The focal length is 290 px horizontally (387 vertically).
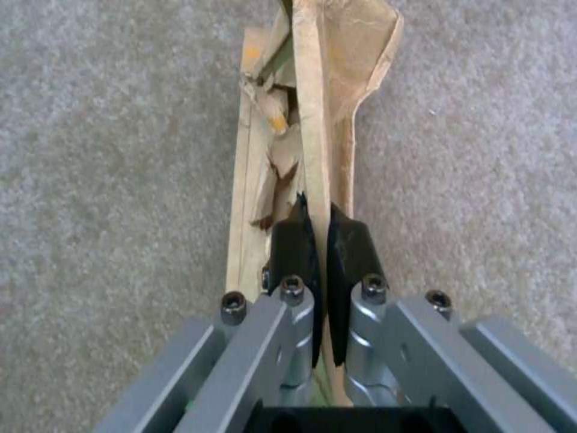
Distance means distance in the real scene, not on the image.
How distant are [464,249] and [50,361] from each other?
250mm

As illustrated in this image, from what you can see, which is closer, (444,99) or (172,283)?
(172,283)

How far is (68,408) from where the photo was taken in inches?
5.97

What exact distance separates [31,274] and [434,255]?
240 millimetres

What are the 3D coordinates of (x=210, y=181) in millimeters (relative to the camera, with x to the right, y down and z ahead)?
(-49, -16, 181)

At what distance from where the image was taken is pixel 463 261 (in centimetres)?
19.1

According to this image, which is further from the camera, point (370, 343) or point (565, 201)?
point (565, 201)

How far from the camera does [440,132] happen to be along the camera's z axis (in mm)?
207

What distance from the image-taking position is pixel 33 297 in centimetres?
15.9

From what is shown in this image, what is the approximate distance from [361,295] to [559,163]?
0.710 ft

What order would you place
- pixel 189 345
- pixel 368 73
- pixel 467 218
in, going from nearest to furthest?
pixel 189 345
pixel 368 73
pixel 467 218

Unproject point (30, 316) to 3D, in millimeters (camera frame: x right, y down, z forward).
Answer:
(-141, 41, 157)

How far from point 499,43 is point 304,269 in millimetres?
231

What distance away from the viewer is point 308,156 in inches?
4.87

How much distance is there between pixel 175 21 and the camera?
19.8 centimetres

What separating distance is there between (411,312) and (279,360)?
0.037m

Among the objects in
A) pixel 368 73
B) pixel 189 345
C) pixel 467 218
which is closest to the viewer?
pixel 189 345

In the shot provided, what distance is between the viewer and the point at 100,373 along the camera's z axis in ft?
0.512

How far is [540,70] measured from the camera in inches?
8.85

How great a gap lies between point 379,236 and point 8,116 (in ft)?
0.767

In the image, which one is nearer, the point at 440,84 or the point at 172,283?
the point at 172,283

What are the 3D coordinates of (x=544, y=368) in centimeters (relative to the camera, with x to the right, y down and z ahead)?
(6.0, 2.6, 6.8)

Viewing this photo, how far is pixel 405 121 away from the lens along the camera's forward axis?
0.672 feet
